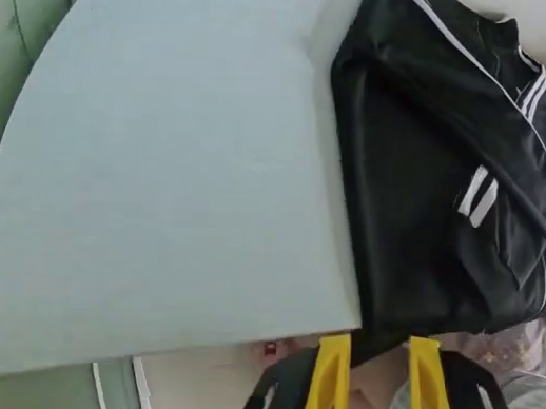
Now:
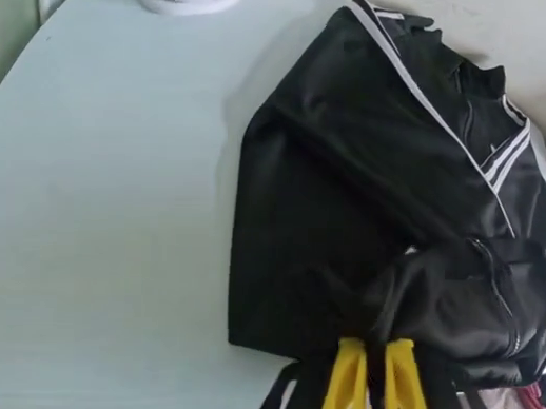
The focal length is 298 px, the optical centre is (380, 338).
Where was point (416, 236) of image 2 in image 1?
[483, 157]
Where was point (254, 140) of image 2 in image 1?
[342, 74]
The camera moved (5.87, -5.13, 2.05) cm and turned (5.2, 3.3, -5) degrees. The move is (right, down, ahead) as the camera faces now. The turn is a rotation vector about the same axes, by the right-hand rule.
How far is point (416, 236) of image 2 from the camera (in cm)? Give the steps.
Same point in image 1: (483, 157)
Lens distortion: too large to triangulate
Depth ≈ 21.8 cm
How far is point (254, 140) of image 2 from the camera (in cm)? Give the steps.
Same point in image 1: (342, 74)
Lens distortion: too large to triangulate
Depth ≈ 16.1 cm
